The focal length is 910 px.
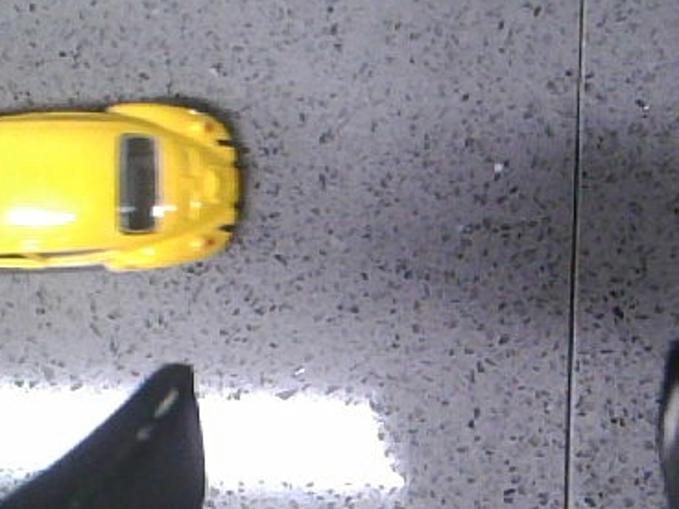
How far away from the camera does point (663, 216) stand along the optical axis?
0.27 metres

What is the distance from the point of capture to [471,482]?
0.27 metres

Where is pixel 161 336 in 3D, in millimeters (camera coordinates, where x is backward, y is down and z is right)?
(-277, 24, -52)

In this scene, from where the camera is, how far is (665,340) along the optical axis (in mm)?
266

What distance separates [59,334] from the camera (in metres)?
0.28

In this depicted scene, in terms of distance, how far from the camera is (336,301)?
0.27 m

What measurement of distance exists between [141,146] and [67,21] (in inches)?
2.12

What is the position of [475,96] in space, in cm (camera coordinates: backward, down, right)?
(-26.8, -4.7, 4.1)

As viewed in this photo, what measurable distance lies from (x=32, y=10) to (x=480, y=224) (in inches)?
5.83

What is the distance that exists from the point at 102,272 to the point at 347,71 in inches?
3.69

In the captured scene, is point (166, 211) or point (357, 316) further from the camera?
point (357, 316)

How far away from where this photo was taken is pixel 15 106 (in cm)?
27.9

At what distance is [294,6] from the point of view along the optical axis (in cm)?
27.2

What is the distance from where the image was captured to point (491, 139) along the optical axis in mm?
268

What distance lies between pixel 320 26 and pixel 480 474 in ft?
0.46

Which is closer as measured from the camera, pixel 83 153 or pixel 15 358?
pixel 83 153

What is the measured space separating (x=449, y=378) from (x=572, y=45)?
107 millimetres

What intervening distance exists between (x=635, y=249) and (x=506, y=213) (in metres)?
0.04

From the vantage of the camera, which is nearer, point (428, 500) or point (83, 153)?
point (83, 153)

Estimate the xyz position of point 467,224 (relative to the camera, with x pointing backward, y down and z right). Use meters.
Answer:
(-0.269, -0.009, 0.038)

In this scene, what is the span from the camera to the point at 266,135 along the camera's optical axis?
0.27 meters
